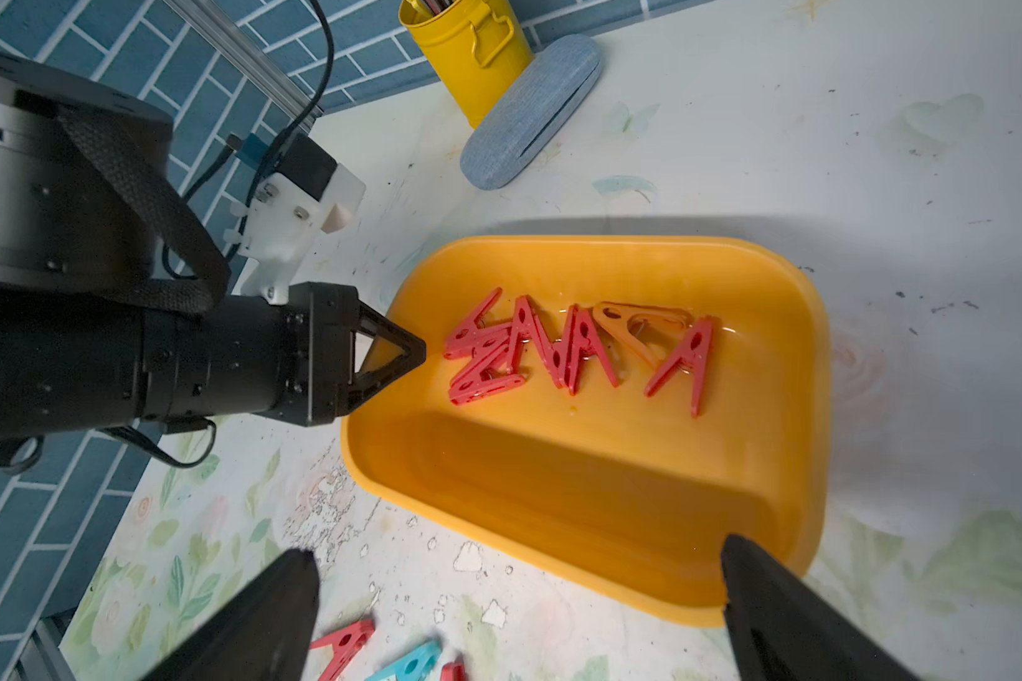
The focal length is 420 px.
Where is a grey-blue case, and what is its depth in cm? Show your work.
Pixel: (545, 96)
Edge pixels: (507, 91), (556, 132)
Size in pixels = √((556 - 507)² + (132 - 91)²) = 64 px
True size ≈ 6.1 cm
Distance from the camera = focal length · true size / size in pixels = 420 · 6.1 / 64 = 40.0 cm
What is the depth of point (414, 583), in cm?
29.4
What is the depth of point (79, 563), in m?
0.521
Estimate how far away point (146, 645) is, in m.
0.400
